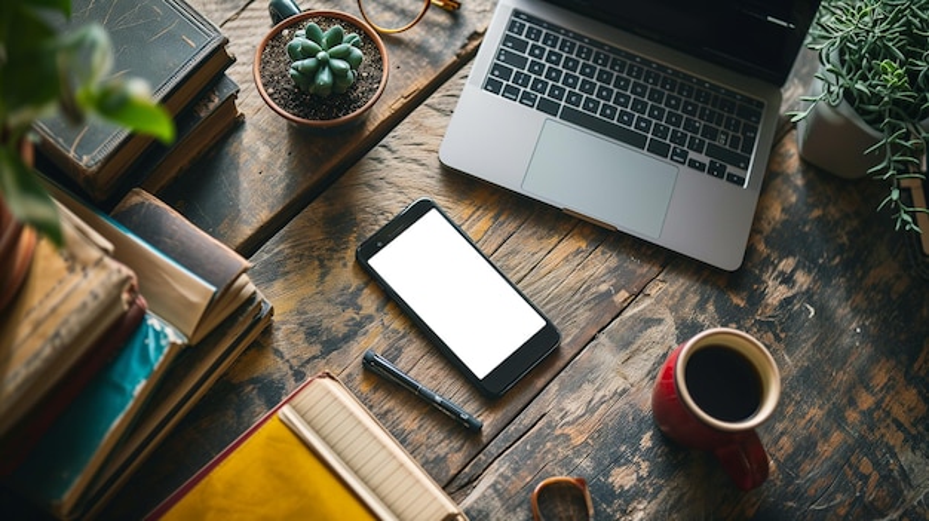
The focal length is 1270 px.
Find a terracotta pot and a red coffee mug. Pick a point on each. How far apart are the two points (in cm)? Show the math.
Terracotta pot: pixel (300, 24), depth ~ 103.4 cm
Red coffee mug: pixel (720, 400), depth ~ 94.9 cm
Difference across the image ~ 43.8 cm
Depth difference = 103.4 - 94.9 = 8.5 cm
Straight-line distance = sqrt(difference across the image**2 + depth difference**2) = sqrt(43.8**2 + 8.5**2) = 44.6 cm
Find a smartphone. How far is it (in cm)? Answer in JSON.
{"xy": [459, 297], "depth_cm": 102.3}
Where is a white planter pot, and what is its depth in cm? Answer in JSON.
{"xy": [837, 140], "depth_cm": 104.4}
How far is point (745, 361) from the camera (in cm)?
94.7
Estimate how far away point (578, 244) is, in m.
1.06
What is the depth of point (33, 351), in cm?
79.9
